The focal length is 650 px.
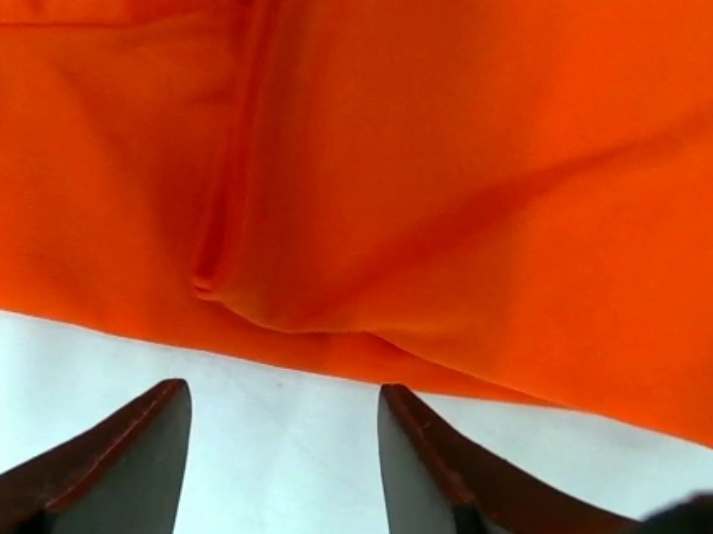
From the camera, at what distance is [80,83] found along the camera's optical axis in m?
0.16

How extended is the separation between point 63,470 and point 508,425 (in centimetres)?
15.7

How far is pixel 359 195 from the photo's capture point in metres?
0.17

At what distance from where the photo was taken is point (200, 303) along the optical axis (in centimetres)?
18.3

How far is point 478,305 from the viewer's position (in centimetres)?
17.4

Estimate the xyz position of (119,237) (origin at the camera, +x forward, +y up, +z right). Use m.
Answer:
(0.173, 0.008, -0.065)

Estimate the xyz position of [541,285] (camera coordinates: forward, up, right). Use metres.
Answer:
(0.177, -0.005, 0.049)

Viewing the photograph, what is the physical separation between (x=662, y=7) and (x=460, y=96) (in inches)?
2.03

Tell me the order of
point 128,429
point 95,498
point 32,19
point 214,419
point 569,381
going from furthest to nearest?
point 214,419
point 569,381
point 32,19
point 128,429
point 95,498

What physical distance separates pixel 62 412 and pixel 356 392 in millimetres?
95

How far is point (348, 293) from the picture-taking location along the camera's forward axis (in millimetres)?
170

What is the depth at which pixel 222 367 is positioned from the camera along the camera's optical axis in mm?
197

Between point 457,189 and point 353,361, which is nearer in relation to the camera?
point 457,189

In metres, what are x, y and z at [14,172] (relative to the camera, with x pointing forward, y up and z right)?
(0.165, 0.025, -0.090)

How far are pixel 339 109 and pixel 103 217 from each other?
69mm

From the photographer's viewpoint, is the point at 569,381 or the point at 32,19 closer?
the point at 32,19

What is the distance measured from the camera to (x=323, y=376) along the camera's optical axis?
202 mm

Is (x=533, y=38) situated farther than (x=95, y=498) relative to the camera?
Yes

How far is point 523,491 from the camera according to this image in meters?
0.08

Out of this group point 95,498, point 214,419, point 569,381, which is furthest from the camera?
point 214,419

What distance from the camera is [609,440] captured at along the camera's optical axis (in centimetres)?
21.7

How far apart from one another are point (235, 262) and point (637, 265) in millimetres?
108

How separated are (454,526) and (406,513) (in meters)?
0.04
